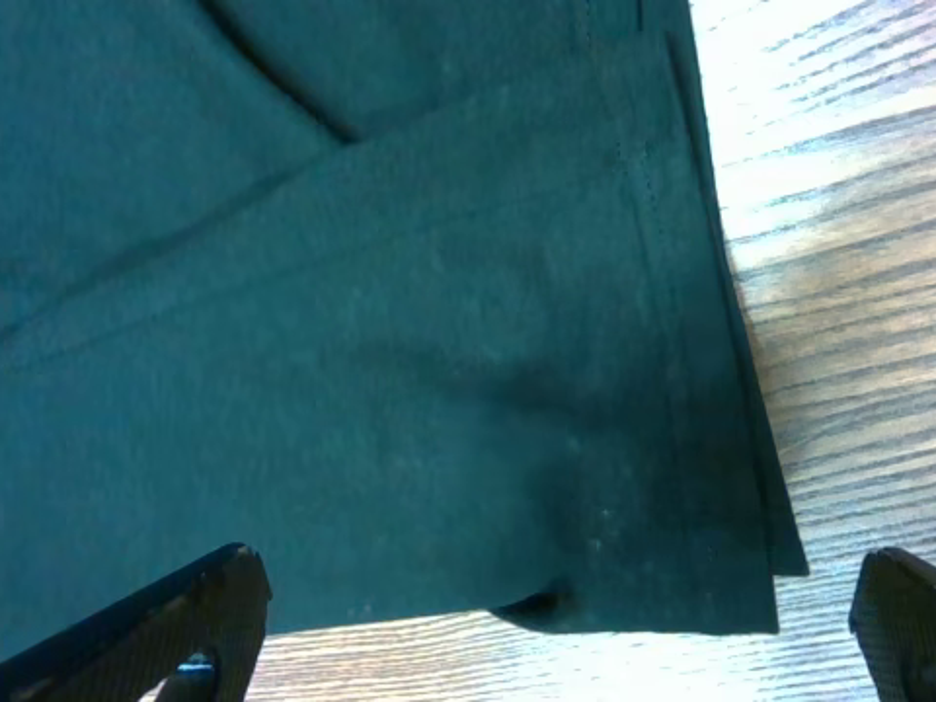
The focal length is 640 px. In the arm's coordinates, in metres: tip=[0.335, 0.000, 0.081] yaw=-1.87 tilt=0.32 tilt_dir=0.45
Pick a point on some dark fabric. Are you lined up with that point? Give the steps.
Dark fabric: at (363, 357)
Spot straight below the gripper: (630, 411)
Offset right in the picture ≈ -0.084 m
Offset up in the picture ≈ 0.011 m
Picture right, in the arm's axes = (cos(yaw), sin(yaw)) = (cos(-1.87), sin(-1.87)) = (-0.295, -0.956)
Picture up, in the arm's axes = (-sin(yaw), cos(yaw)) = (0.956, -0.295)
Move = offset right × picture right + offset up × picture up = -0.084 × (-0.295, -0.956) + 0.011 × (0.956, -0.295) = (0.035, 0.077) m
New position = tip + move = (0.335, 0.000) + (0.035, 0.077) = (0.370, 0.077) m
Length of the move = √(0.035² + 0.077²) = 0.085 m
Lined up (within 0.02 m)? 0.085 ≥ 0.02, so no
